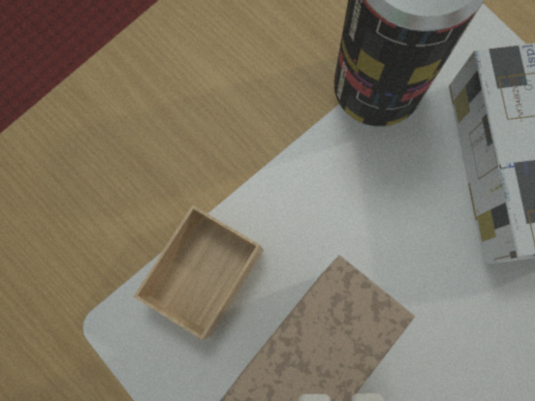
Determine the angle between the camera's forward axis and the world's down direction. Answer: 14 degrees
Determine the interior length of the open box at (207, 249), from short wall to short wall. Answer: 6.5 centimeters
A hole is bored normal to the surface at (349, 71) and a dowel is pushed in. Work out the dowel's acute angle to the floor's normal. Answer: 90 degrees
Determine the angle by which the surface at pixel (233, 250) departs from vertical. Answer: 90 degrees
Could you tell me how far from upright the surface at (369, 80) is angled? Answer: 0 degrees
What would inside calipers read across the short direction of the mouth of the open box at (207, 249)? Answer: 4.8 centimeters
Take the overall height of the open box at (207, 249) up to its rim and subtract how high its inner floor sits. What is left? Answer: 2.6 centimeters
